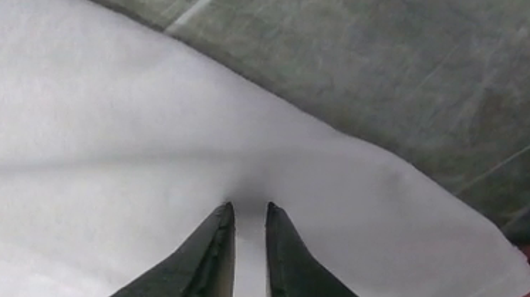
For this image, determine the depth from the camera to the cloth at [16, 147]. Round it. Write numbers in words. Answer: Five inches
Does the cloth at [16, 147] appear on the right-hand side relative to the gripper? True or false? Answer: False
